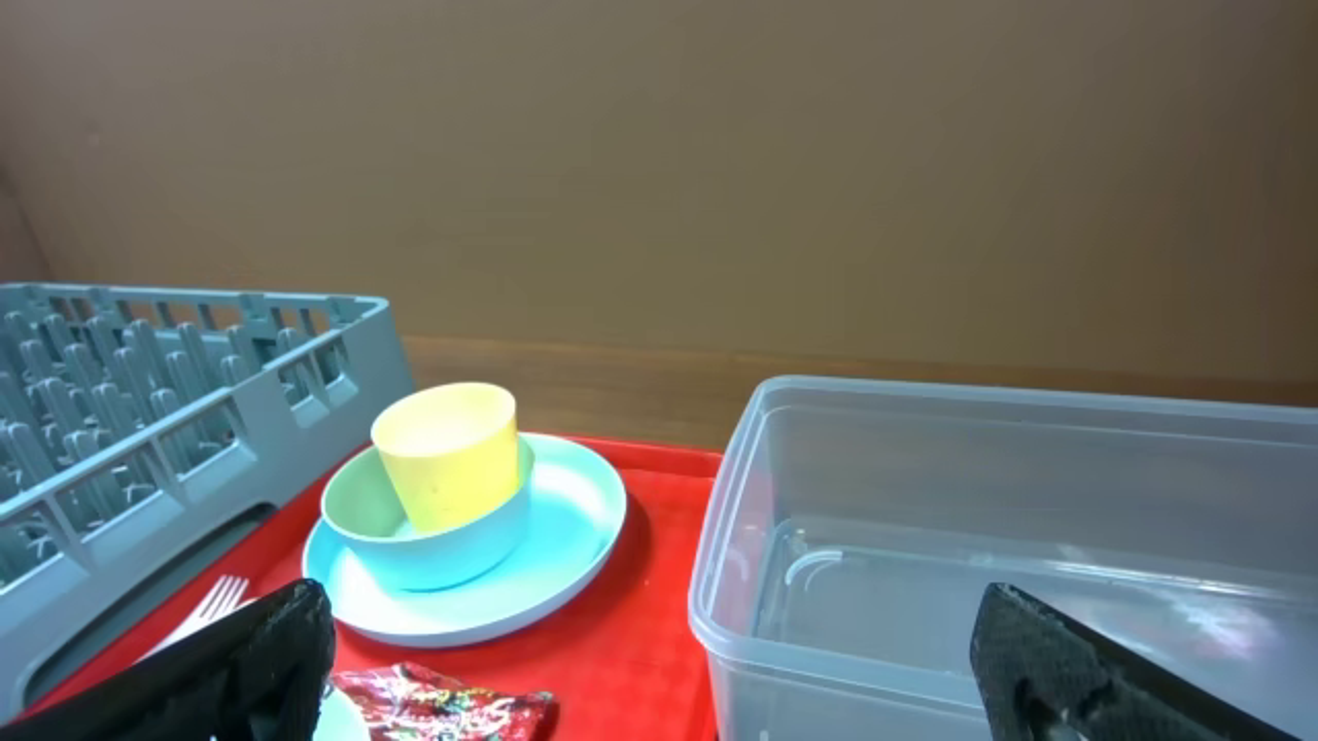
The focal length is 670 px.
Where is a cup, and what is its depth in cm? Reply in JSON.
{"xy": [456, 410], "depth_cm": 37.2}
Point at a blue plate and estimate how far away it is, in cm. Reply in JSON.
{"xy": [460, 616], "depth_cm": 33.7}
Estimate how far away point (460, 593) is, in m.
0.352
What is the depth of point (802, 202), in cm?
57.1
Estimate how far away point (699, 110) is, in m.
0.562
